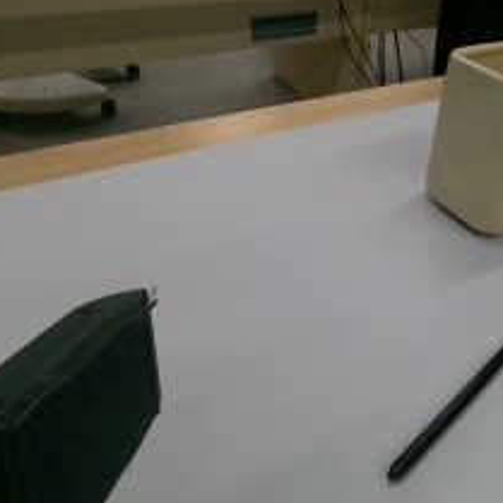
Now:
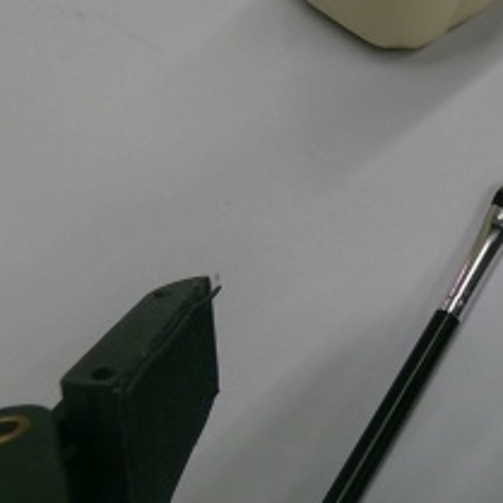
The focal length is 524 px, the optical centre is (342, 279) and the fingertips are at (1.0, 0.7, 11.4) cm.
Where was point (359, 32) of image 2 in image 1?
[467, 221]
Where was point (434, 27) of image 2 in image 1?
out of view
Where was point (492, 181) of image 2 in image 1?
out of view
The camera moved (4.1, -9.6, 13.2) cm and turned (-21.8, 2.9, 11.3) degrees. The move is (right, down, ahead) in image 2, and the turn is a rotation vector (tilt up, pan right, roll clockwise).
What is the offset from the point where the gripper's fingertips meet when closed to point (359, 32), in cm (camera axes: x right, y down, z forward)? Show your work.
Same point in image 1: (467, 221)
Lens distortion: small
Without the rotation = (467, 221) rotated by (21.8, -2.9, -11.3) degrees = (417, -23)
Parallax in x = 417 - 359 = 58 px
Pixels from centre = 417 - 342 = 75 px
Depth = (focal length · move right - pixels from centre · move ahead) / parallax = (524 · 4.1 - 75 · 13.2) / 58 = (2148.4 - 990) / 58 = 1158.4 / 58 = 20.0 cm
Right of the camera = (x - centre x) · depth / focal length = (359 - 342) · 20.0 / 524 = 0.6 cm
Down from the camera = (y - centre y) · depth / focal length = (32 - 279) · 20.0 / 524 = -9.4 cm
From the fingertips = (right, down, depth) - fingertips = (0.6, -9.4, 20.0) - (1.0, 0.7, 11.4) = (-0.4, -10.1, 8.6) cm
If I closed now, would that point be between the fingertips? no
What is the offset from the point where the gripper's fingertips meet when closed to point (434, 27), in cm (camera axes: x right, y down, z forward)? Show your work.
Same point in image 1: out of view, so can't triangulate
Estimated depth ≈ 18.8 cm
Right of the camera = (x - centre x) · depth / focal length = (434 - 342) · 18.8 / 524 = 3.3 cm
Down from the camera = (y - centre y) · depth / focal length = (27 - 279) · 18.8 / 524 = -9.0 cm
From the fingertips = (right, down, depth) - fingertips = (3.3, -9.0, 18.8) - (1.0, 0.7, 11.4) = (2.3, -9.7, 7.4) cm
If I closed now, would that point be between the fingertips? no
